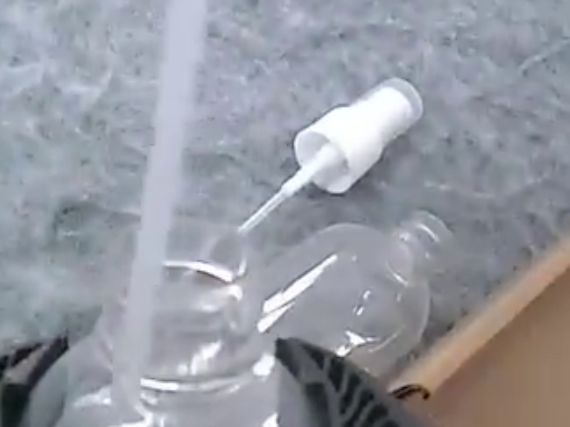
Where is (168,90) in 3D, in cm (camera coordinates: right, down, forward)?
(-3.9, -4.2, 26.6)

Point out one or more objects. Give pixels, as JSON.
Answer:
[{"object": "thin pale dip tube", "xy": [180, 20]}]

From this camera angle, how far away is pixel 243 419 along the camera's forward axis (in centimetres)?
12.5

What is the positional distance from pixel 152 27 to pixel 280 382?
0.179 meters

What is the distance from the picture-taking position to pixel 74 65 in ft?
0.854

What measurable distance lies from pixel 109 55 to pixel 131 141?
34mm

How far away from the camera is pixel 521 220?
0.926ft

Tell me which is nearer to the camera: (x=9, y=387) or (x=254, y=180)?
(x=9, y=387)

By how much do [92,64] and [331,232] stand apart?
0.098 metres

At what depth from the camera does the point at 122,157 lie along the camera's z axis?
0.250 m

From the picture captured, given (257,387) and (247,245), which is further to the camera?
(247,245)

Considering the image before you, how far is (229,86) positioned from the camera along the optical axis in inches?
10.74

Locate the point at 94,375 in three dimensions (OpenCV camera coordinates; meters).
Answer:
(-0.031, 0.026, 0.126)

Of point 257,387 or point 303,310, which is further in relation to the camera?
point 303,310

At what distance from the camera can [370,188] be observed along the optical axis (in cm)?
27.0

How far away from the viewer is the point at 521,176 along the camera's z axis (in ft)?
0.956

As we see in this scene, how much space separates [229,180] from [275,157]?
0.061ft

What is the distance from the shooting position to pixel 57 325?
0.220 m
